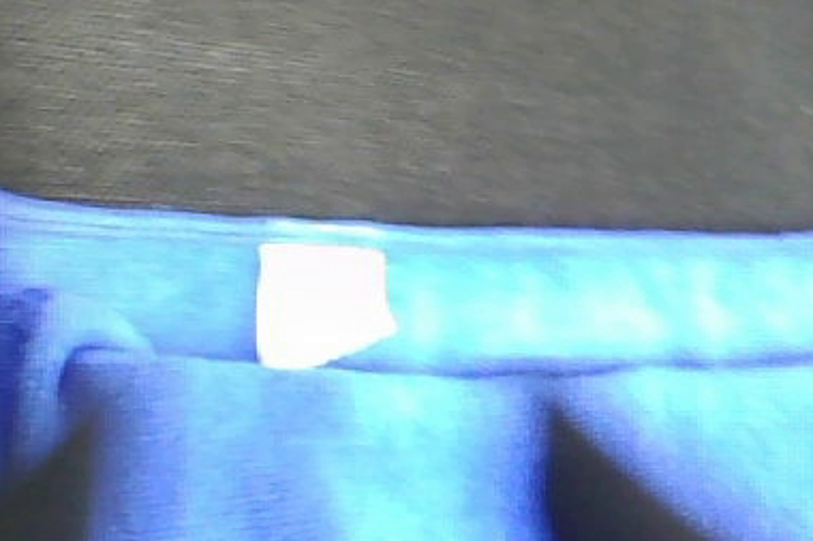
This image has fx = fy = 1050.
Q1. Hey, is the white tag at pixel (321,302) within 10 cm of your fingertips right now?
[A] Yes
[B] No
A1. [A] Yes

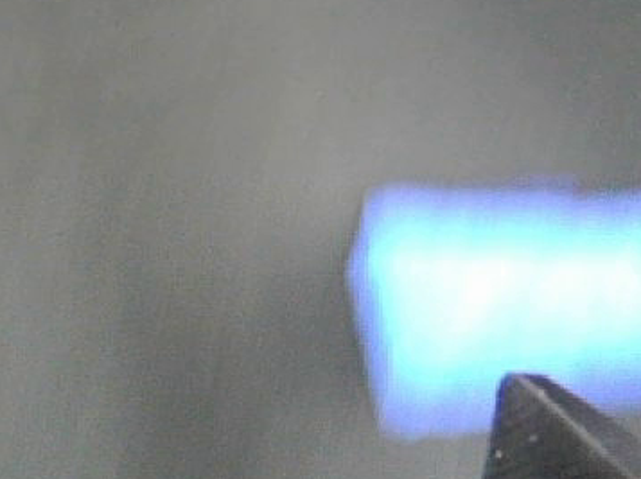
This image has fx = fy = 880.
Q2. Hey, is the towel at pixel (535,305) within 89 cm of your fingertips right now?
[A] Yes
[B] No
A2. [A] Yes

